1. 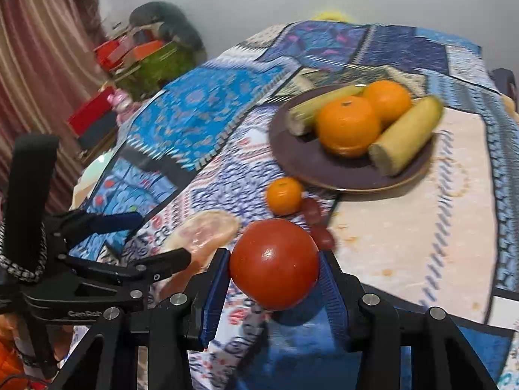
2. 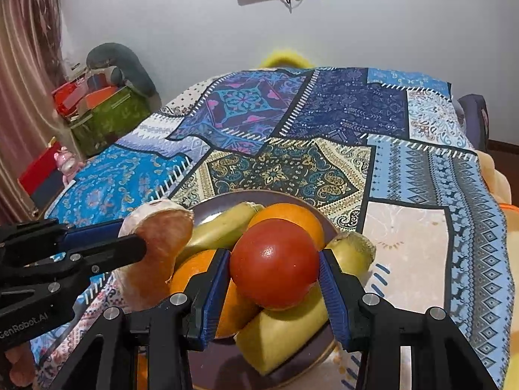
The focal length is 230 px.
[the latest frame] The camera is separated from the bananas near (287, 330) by 126 mm.
